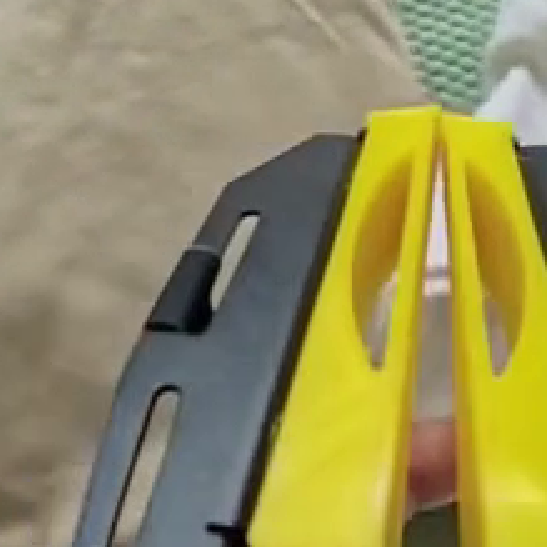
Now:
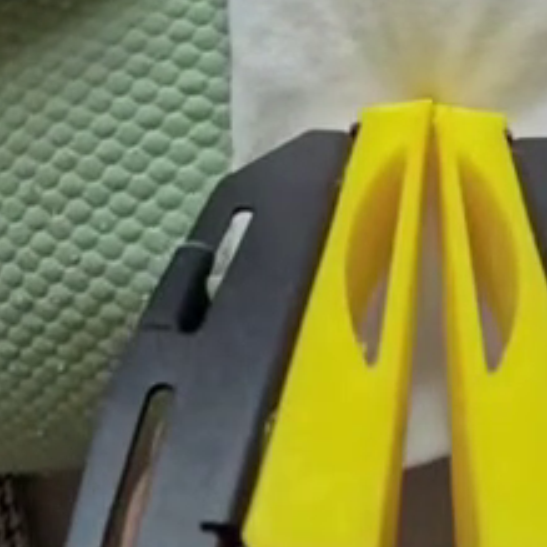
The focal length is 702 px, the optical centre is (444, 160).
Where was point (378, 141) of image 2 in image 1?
moved
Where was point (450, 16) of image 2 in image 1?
out of view
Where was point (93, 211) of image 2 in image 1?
out of view
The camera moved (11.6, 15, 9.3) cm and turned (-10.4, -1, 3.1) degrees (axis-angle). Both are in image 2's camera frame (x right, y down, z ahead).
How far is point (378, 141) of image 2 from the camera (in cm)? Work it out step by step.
Same point in image 1: it moved, so can't triangulate
Depth by eye ≈ 11.5 cm
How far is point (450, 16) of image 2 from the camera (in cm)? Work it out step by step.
Same point in image 1: out of view, so can't triangulate
Depth by eye ≈ 17.2 cm
